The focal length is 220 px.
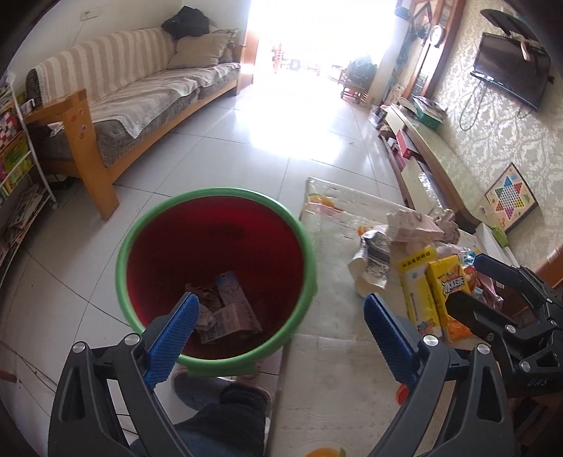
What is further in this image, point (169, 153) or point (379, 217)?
point (169, 153)

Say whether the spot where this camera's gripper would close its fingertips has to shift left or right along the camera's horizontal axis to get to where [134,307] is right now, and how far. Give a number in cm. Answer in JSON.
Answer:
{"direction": "left", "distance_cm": 16.9}

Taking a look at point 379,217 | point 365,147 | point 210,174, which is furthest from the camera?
point 365,147

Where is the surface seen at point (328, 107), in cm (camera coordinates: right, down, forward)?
(53.9, -152.5, 217.5)

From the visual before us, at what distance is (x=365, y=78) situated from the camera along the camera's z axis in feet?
7.64

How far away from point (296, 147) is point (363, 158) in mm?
545

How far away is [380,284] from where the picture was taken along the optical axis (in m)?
0.27

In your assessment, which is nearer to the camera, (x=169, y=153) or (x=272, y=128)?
(x=169, y=153)

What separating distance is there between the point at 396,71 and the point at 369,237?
3312 millimetres

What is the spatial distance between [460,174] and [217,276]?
129.4 cm

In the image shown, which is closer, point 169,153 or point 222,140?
point 169,153

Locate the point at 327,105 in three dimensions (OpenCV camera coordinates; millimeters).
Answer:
(544, -1578, 2220)

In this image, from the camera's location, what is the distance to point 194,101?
1.13 m

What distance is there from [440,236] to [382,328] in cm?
36.6

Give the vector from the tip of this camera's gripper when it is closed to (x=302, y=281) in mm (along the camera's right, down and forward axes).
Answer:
(23, 17, 114)

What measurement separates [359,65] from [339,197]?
3.11m

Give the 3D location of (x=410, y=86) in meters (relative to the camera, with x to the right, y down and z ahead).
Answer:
(1.480, -1.733, 1.704)

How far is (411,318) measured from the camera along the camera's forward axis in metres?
0.27

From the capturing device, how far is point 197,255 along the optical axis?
14.62 inches

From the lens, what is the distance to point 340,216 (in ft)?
1.23

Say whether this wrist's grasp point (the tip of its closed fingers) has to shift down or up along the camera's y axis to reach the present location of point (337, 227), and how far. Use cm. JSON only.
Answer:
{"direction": "up", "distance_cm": 5.0}

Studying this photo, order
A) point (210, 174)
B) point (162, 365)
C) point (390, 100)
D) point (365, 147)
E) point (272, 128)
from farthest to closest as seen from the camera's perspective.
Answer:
point (390, 100), point (365, 147), point (272, 128), point (210, 174), point (162, 365)

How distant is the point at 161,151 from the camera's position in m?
1.11

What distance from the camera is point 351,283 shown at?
0.29 m

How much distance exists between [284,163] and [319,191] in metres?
0.90

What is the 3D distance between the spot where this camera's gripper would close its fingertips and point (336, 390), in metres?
0.17

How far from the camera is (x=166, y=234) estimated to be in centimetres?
29.8
